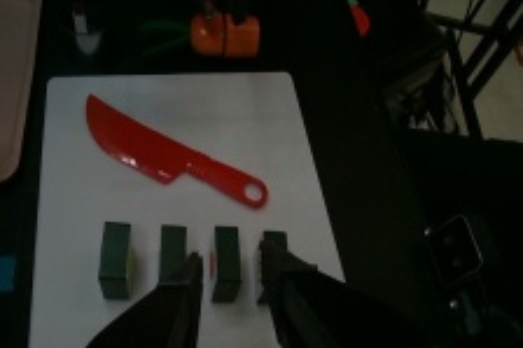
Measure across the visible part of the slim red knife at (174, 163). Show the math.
True span ≈ 17.6 cm
Edges: (87, 119), (260, 206)
Apparent span = sqrt((260 - 87)^2 + (206 - 119)^2) = 194 px
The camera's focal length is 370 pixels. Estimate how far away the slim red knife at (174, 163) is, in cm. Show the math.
Depth = focal length * true span / apparent span = 370 * 17.6 / 194 = 33.6 cm
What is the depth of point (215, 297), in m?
0.293
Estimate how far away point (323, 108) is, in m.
0.403
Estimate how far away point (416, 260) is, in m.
0.347
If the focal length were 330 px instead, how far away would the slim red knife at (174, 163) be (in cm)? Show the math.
Depth = focal length * true span / apparent span = 330 * 17.6 / 194 = 29.9 cm
